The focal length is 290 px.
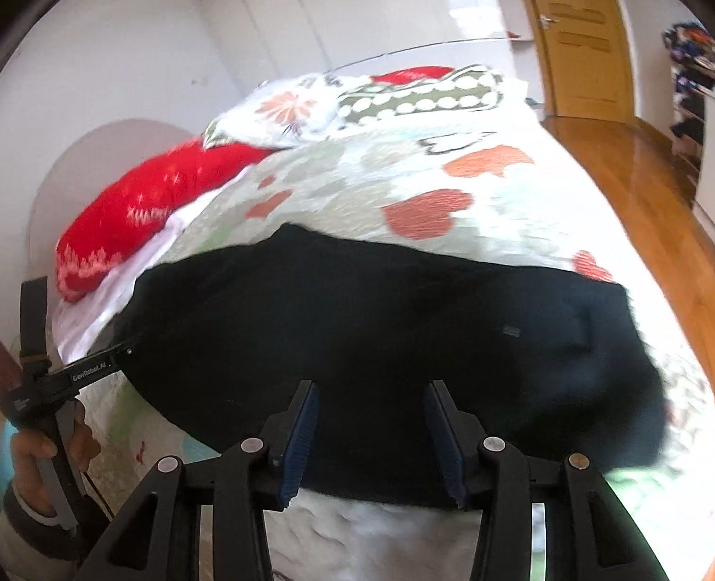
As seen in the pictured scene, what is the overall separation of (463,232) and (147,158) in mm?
2016

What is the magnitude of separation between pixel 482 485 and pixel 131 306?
43.8 centimetres

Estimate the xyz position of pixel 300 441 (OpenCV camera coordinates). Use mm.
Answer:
(-18, 46, 81)

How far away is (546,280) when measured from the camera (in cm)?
14.8

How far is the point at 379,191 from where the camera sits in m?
0.339

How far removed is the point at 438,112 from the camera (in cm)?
56.6

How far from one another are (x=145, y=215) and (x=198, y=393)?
81.2 centimetres

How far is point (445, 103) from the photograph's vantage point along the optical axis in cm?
54.9

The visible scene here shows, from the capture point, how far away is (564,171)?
0.266 meters

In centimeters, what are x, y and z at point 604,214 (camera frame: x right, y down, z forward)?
(25.4, -8.6, 21.8)

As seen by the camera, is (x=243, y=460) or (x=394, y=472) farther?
(x=394, y=472)

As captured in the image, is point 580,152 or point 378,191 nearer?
point 378,191

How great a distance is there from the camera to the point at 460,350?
145mm

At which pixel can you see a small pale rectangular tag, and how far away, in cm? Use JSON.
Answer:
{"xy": [510, 330], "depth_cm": 13.9}

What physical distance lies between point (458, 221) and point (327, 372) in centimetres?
17.0

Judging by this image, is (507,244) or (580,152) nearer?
(507,244)

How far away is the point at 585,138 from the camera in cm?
142.8

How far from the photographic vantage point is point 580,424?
0.096 meters
